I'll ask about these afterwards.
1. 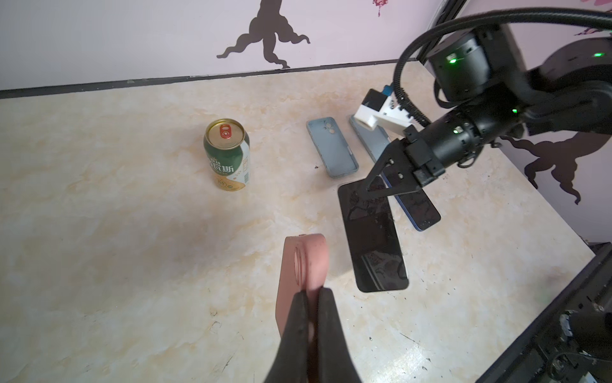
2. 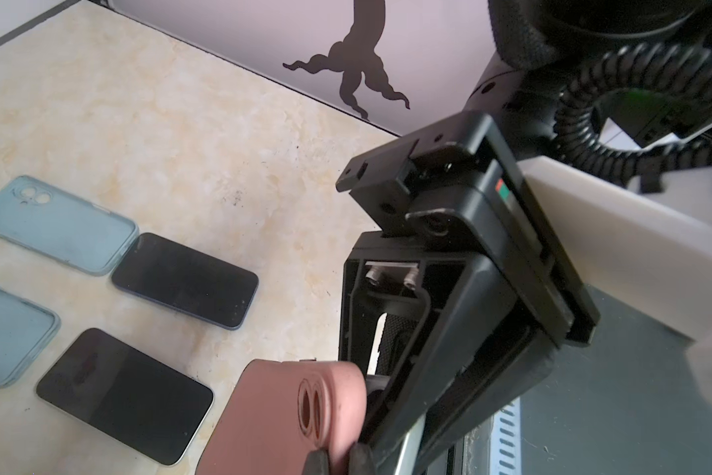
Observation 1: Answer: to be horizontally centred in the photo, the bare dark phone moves left.
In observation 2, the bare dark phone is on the left.
